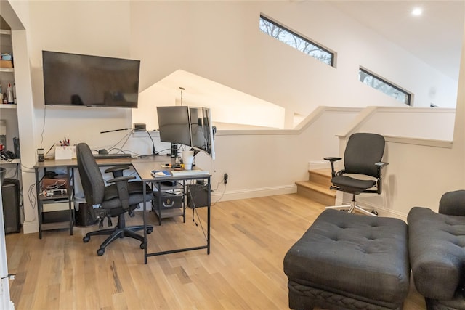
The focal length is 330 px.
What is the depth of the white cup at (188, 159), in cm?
311.1
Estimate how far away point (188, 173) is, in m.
2.95
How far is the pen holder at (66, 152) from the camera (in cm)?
359.2
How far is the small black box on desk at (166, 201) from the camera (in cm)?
386.1
